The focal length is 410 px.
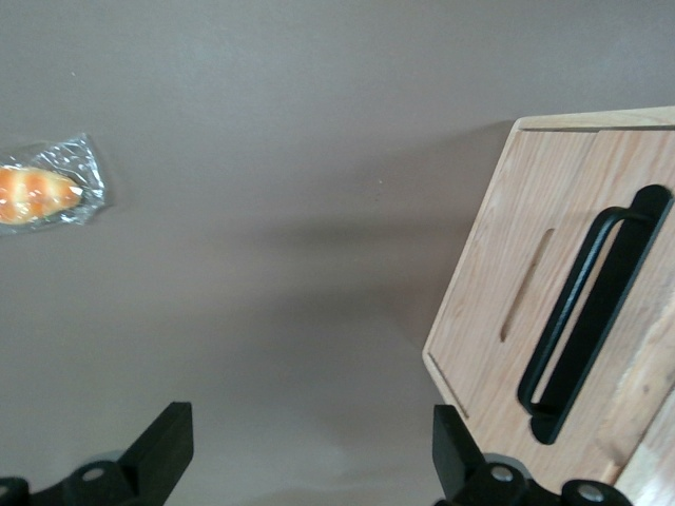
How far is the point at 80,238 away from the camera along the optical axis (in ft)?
1.556

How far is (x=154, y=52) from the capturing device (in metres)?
0.429

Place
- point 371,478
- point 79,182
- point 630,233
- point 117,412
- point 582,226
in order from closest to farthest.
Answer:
1. point 630,233
2. point 582,226
3. point 79,182
4. point 117,412
5. point 371,478

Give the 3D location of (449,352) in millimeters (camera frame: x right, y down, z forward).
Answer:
(133, 114, 499)

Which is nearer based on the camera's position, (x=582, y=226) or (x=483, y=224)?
(x=582, y=226)

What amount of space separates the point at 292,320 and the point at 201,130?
258 mm

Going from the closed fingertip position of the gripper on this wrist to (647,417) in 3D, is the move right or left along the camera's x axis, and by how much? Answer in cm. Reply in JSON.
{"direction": "right", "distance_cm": 20.1}

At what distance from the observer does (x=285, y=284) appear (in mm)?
524

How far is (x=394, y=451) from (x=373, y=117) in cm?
48.9

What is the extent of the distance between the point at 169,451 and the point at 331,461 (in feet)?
1.807

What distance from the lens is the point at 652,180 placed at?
28.1 centimetres

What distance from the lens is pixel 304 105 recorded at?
464mm

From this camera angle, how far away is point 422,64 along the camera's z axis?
467 mm

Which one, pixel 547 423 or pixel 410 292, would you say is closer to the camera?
pixel 547 423

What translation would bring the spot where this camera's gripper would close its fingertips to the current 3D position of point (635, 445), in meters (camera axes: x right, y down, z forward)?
(0.195, 0.063, 0.089)

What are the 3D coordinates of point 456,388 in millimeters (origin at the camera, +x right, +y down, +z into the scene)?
(131, 147, 463)

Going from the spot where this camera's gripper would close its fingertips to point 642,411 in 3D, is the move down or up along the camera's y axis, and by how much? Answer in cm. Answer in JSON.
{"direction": "down", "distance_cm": 4.2}

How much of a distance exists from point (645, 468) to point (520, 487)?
0.225 m

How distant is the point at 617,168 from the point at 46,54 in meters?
0.544

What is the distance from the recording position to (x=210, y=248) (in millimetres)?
498

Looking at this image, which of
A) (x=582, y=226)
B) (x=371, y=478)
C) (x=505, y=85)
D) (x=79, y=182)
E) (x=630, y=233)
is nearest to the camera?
(x=630, y=233)

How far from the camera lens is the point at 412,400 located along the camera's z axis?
60.4 centimetres

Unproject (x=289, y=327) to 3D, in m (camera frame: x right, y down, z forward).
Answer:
(-0.068, 0.090, 0.542)

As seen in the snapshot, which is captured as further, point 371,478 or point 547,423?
point 371,478

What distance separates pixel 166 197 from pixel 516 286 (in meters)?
0.396

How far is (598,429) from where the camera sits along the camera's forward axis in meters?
0.273

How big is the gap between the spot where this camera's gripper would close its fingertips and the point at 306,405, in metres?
0.448
